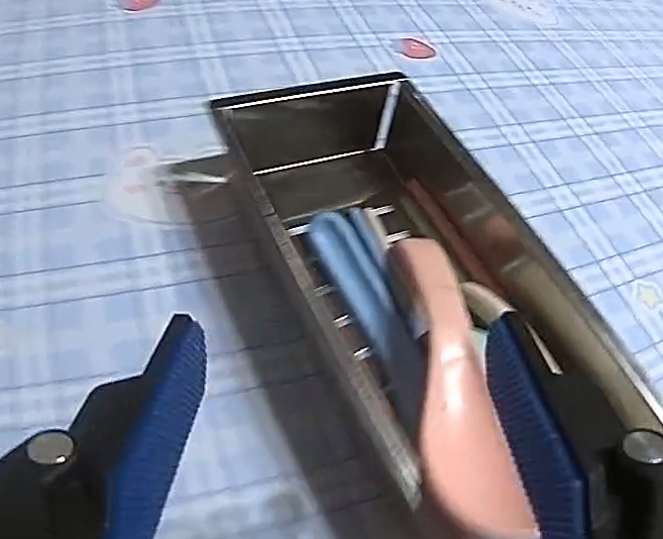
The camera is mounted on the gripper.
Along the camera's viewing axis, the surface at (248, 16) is 371 mm out.
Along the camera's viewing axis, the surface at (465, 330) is 206 mm out.
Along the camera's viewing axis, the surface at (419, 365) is 224 mm out.
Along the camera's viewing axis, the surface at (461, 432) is 176 mm out.
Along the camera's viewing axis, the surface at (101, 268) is 239 mm out.
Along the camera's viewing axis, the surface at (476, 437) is 175 mm out.
